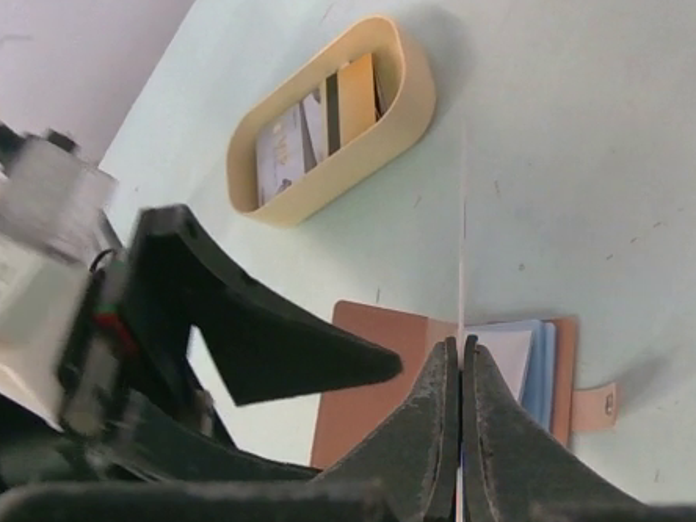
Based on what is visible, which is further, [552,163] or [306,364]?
[552,163]

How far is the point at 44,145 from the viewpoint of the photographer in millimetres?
205

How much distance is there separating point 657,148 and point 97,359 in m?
0.30

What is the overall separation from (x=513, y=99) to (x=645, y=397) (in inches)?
8.59

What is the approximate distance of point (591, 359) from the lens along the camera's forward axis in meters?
0.35

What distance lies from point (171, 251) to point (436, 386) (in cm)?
17.7

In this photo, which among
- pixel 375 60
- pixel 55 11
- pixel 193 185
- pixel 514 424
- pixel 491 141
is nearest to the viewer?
pixel 514 424

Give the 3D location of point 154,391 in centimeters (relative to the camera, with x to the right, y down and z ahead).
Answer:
(-6.8, 4.7, 25.6)

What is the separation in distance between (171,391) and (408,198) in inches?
10.54

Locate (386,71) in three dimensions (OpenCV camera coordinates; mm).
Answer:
(32, -147, 530)

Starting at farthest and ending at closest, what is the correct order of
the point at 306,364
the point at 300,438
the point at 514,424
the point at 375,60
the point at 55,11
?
1. the point at 55,11
2. the point at 375,60
3. the point at 300,438
4. the point at 306,364
5. the point at 514,424

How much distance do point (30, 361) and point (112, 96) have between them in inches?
29.42

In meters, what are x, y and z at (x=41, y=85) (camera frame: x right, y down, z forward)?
(-0.341, -0.199, 0.843)

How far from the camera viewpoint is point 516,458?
0.08m

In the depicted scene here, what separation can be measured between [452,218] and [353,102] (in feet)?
0.43

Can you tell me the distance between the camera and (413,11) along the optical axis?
1.778ft

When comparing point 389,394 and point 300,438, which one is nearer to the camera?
point 389,394

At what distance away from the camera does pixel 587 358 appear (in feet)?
1.16

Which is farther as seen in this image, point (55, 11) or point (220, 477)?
point (55, 11)

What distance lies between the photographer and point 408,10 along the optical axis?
1.791 ft

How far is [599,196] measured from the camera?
377 mm

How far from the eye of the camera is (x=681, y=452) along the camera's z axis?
0.30 metres

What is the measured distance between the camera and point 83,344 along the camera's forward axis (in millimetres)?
226
